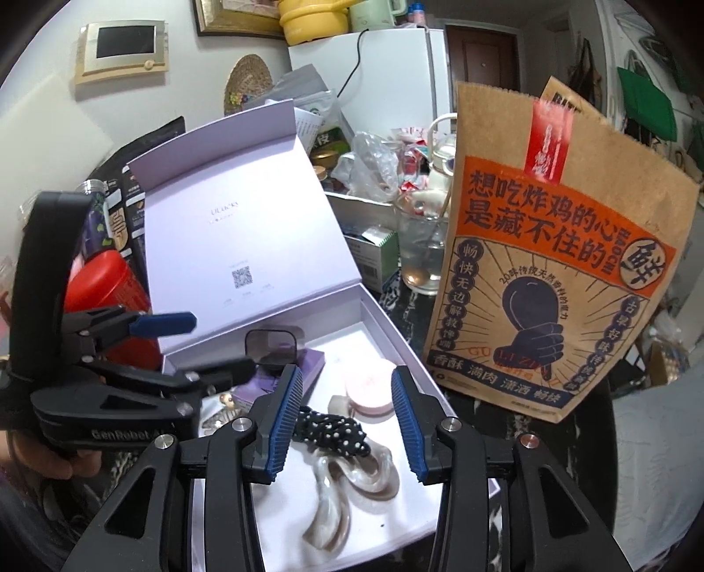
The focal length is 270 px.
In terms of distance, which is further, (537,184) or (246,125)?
(246,125)

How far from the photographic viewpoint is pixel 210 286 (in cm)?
25.1

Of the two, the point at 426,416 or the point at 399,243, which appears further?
the point at 399,243

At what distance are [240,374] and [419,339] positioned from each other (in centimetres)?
19.8

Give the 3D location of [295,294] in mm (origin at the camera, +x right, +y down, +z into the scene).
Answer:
(-49, -6, 258)

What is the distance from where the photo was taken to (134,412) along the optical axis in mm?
73

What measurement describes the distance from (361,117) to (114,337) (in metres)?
0.887

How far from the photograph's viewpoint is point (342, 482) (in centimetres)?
16.0

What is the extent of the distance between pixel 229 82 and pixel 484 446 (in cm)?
60.6

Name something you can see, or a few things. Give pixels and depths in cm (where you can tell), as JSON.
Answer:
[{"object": "pink-lidded jar", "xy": [369, 389], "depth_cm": 22.0}, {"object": "brown paper bag", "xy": [549, 273], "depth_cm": 12.0}, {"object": "open lilac box", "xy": [337, 312], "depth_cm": 28.2}, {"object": "smoky grey plastic case", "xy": [275, 343], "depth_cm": 23.0}, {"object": "polka-dot hair tie", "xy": [330, 429]}]

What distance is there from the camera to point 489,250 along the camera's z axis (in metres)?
0.135

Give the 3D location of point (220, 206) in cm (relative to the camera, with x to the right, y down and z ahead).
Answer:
(-14.3, -10.7, 27.2)

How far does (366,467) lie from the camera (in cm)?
16.0

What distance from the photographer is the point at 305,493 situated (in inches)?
7.01

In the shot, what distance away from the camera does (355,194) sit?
0.354m

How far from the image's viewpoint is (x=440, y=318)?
0.610 ft

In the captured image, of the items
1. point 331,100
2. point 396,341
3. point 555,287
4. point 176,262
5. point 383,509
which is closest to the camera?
point 555,287

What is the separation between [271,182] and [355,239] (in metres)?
0.119
